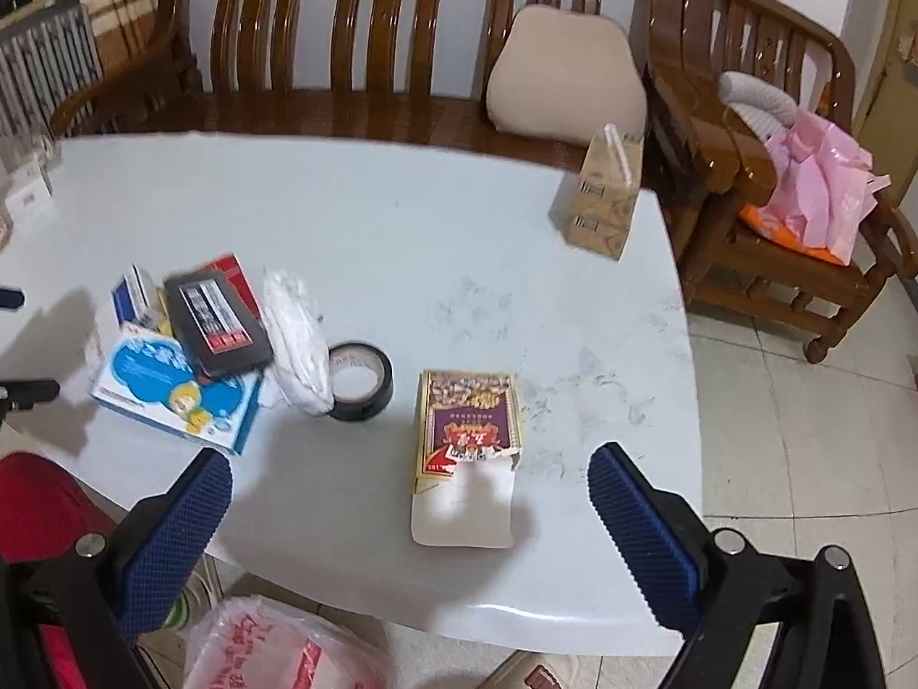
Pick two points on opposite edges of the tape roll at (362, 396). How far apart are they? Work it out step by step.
True span ~ 5.4 cm
Opposite edges: (360, 421), (361, 342)
Span in the image = sqrt((361 - 360)**2 + (421 - 342)**2) = 79 px
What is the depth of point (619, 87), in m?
0.90
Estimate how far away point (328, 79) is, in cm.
127.6
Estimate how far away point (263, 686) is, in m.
0.46
